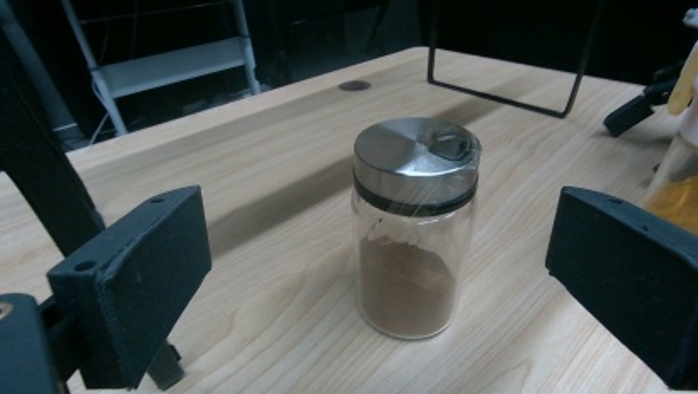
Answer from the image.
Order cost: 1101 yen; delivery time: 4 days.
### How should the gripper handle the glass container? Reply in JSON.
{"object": "glass container", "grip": "gentle but firm, around the sides", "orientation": "keep upright", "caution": "avoid squeezing too hard or spilling the contents"}

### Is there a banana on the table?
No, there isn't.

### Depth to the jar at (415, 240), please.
I'd say 20.3 cm.

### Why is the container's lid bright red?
The lid isn't red; it is silver-coloured metal with a dark band below it.

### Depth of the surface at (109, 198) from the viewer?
Maybe 42.7 cm.

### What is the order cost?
The order cost is 1101 yen.

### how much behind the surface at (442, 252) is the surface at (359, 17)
Roughly 157.6 cm farther from the camera.

